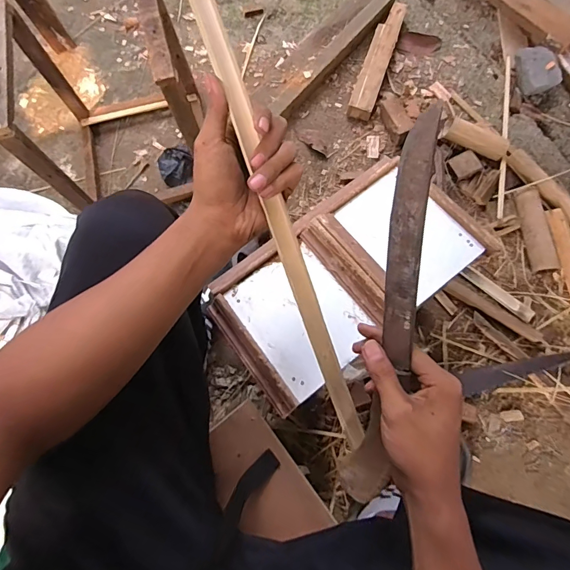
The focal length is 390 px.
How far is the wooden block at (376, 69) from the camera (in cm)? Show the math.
Opposite edges: (397, 1), (356, 120)
Physical size ≈ 31.9 cm
Size in pixels = √((397 - 356)² + (120 - 1)²) = 126 px
Distance = focal length × physical size / size in pixels = 390 × 31.9 / 126 = 98.7 cm
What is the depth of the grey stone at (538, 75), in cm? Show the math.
Opposite edges: (538, 46), (538, 96)
Physical size ≈ 12.3 cm
Size in pixels = 96 - 46 = 50 px
Distance = focal length × physical size / size in pixels = 390 × 12.3 / 50 = 95.9 cm
